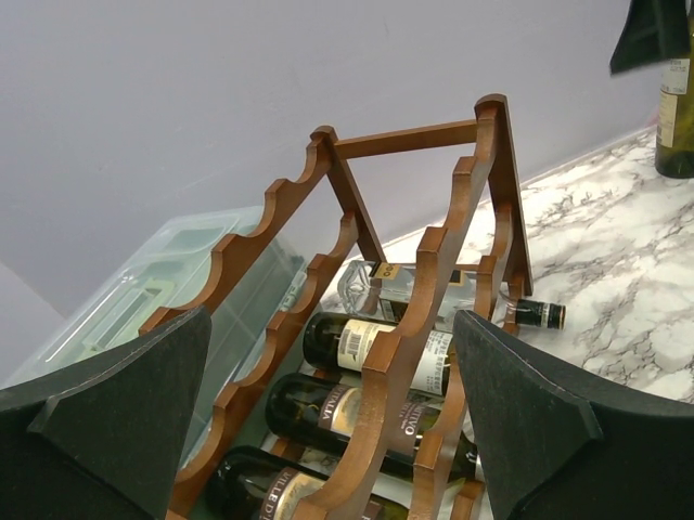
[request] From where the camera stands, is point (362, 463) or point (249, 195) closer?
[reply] Point (362, 463)
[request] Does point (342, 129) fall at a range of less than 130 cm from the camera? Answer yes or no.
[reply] Yes
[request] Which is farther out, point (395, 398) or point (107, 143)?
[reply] Point (107, 143)
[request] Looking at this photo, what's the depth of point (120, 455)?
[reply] 9.1 cm
